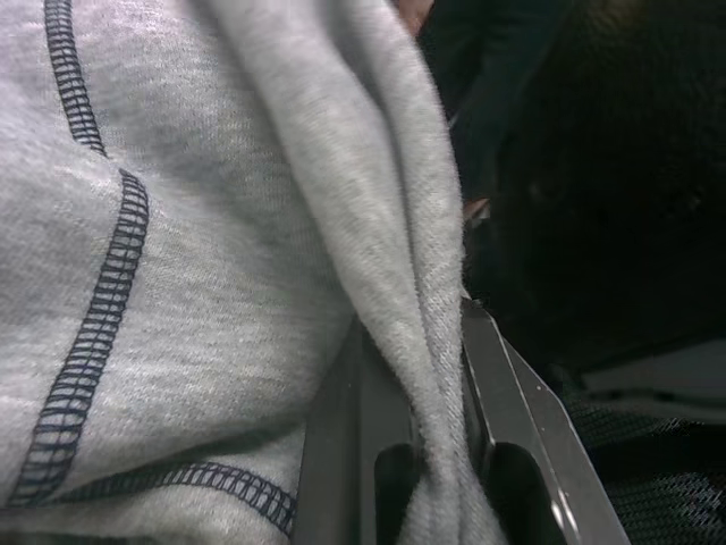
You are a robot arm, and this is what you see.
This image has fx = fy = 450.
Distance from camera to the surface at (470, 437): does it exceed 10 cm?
Nope
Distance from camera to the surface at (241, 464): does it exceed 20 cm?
Nope
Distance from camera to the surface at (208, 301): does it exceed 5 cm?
Yep
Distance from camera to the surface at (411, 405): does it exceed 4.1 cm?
Yep
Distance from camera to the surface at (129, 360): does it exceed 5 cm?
Yep
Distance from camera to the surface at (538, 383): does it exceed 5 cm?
Yep
